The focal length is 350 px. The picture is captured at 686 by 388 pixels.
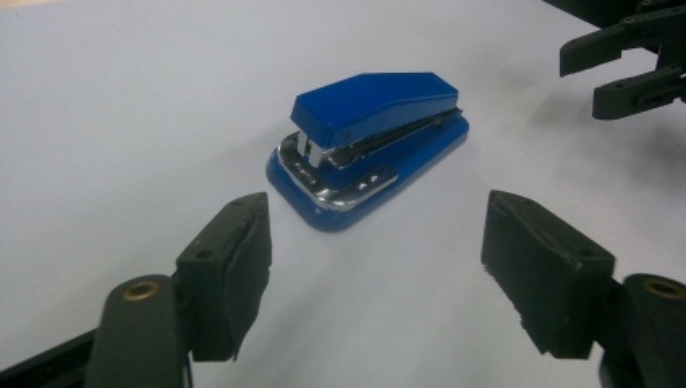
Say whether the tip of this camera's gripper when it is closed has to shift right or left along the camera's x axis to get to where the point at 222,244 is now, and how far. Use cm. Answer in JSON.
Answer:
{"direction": "left", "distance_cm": 3.4}

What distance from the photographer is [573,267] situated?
67 millimetres

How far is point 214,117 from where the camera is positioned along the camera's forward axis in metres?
0.205

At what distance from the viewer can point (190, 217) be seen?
16.2 cm

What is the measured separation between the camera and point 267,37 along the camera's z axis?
268 millimetres

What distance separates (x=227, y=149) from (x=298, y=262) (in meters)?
0.077

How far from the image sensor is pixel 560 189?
0.744ft

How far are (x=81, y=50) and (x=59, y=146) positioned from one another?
0.272ft

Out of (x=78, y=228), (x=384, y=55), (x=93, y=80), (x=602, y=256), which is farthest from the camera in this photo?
(x=384, y=55)

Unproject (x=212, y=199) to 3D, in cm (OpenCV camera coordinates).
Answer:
(-6.3, 0.3, 17.0)

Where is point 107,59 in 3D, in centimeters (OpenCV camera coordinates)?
(-14.7, -8.5, 21.7)

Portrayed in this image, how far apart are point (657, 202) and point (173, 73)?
1.094 feet

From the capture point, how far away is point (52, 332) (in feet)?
0.405

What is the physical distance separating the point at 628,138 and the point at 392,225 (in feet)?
0.786

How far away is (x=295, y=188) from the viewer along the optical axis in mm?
172

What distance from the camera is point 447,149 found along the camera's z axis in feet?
0.724

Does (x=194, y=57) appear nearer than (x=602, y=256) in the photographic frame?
No

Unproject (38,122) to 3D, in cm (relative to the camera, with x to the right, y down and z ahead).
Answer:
(-15.6, -3.7, 17.8)

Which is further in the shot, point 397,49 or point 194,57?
point 397,49

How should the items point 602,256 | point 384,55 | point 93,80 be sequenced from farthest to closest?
point 384,55 → point 93,80 → point 602,256

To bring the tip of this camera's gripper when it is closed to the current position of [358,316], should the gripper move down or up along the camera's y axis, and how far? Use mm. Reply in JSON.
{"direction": "down", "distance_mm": 44}

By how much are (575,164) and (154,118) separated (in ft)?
0.903

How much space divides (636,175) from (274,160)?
260mm

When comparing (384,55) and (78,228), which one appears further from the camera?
(384,55)

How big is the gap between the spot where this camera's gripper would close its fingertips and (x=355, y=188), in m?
0.057

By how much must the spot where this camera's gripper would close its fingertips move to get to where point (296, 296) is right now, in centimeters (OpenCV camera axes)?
(-2.9, 3.6, 3.6)

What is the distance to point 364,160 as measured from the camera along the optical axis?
0.178 meters
